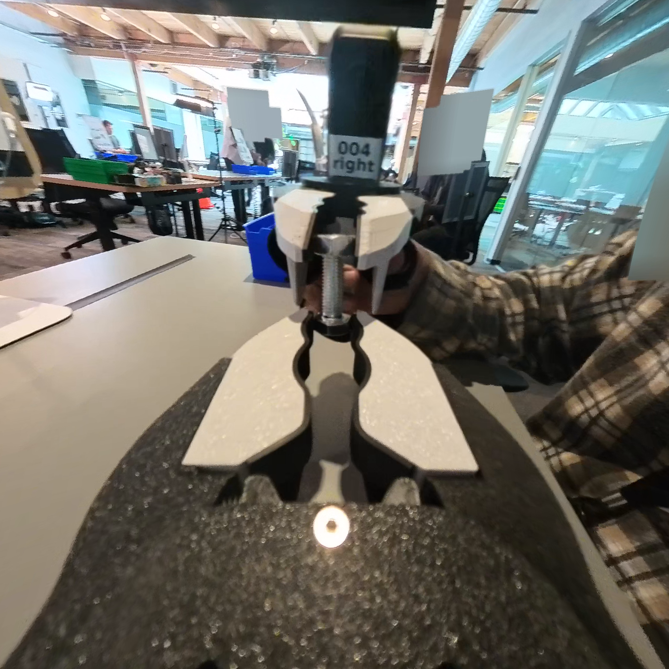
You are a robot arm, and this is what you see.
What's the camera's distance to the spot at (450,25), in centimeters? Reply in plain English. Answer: The estimated depth of the spot at (450,25) from the camera is 292.1 cm.
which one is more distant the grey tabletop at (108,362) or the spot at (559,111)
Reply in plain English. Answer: Between the spot at (559,111) and the grey tabletop at (108,362), the one that lies farther from the camera is the spot at (559,111).
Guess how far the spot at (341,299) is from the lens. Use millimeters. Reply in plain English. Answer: In camera coordinates, the spot at (341,299) has a depth of 123 mm.
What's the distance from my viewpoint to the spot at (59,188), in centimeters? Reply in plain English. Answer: Looking through the camera, the spot at (59,188) is about 220.1 cm away.
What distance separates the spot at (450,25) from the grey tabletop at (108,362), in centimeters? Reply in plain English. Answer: Measured in 3D, the distance from the spot at (450,25) to the grey tabletop at (108,362) is 441.7 cm.
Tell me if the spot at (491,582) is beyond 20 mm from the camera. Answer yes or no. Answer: yes
